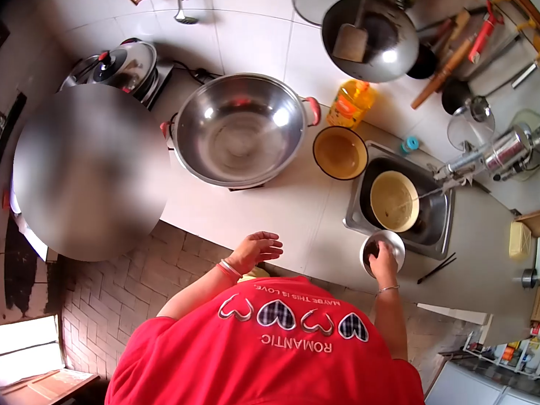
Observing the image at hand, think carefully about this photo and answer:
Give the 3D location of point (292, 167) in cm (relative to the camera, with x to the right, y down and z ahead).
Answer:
(7.2, -11.3, 71.8)

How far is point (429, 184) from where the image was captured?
0.729 meters

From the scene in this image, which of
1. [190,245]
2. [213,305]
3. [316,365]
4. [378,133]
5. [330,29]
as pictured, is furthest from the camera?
[190,245]

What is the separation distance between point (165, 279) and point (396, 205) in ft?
4.622

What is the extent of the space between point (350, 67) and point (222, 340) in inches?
20.96

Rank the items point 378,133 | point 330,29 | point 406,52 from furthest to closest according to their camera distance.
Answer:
point 378,133
point 330,29
point 406,52

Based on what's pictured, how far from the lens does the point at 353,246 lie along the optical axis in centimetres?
66.6

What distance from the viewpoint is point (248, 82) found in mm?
537

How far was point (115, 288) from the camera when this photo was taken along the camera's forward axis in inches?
51.06

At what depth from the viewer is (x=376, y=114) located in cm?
70.4

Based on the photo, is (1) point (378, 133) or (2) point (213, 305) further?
(1) point (378, 133)

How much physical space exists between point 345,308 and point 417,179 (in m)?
0.681

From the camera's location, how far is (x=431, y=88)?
1.264 ft

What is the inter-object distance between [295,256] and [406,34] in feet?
2.158

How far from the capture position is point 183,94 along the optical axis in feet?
2.753

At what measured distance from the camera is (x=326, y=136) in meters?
0.696

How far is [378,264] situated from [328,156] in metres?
0.377

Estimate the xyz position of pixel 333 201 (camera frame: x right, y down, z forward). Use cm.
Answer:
(20.3, -0.2, 69.8)

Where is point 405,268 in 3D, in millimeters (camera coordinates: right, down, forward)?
(500, 249, 704)

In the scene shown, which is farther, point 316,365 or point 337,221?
point 337,221

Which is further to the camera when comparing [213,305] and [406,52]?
[406,52]

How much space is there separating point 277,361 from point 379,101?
774 mm

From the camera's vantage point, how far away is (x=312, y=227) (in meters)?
0.686
